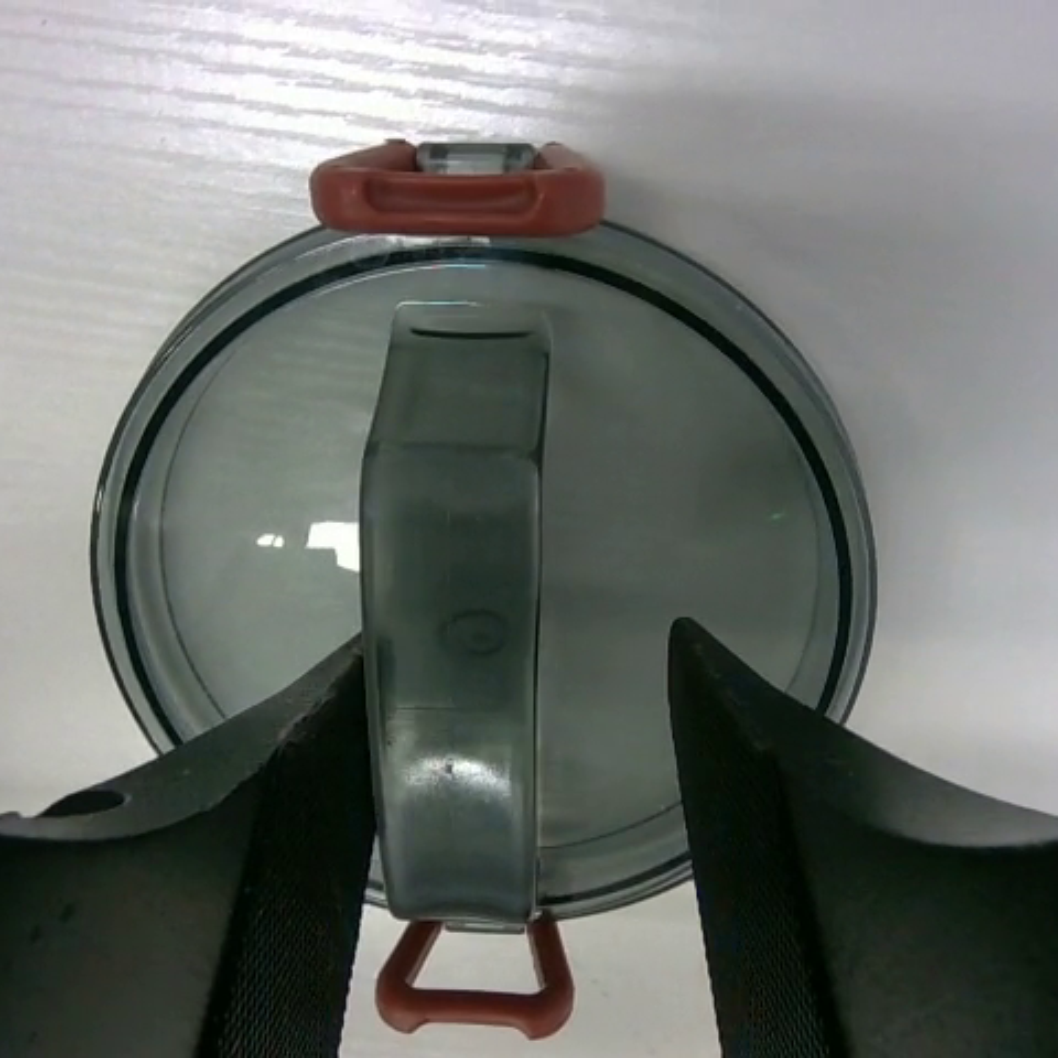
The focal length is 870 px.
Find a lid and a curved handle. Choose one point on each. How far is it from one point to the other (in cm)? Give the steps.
Lid: pixel (704, 494), depth ≈ 15.7 cm
Curved handle: pixel (375, 188), depth ≈ 11.0 cm
Gap in the image plane ≈ 6.3 cm
Depth gap = 15.7 − 11.0 = 4.7 cm
Total distance = √(gap in the image plane² + depth gap²) = √(6.3² + 4.7²) = 7.9 cm
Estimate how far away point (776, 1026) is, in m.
0.084
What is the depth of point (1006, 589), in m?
0.165
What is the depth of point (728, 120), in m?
0.138
